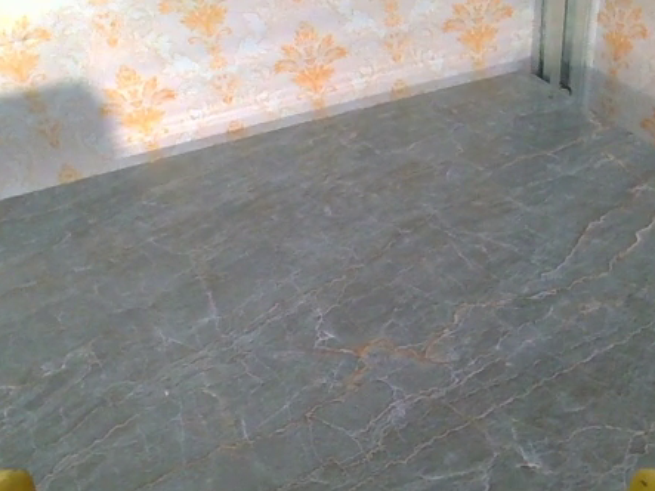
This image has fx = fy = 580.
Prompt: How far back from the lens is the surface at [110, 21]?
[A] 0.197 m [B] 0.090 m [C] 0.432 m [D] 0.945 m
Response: [C]

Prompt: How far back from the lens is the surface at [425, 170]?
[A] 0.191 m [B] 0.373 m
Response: [B]

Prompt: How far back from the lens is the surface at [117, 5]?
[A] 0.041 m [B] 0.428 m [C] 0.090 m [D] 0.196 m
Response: [B]

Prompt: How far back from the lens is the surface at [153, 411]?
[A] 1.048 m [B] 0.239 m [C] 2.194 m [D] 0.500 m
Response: [B]

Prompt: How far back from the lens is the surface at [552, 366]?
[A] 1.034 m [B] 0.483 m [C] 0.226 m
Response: [C]

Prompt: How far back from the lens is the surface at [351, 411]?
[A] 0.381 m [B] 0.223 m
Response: [B]

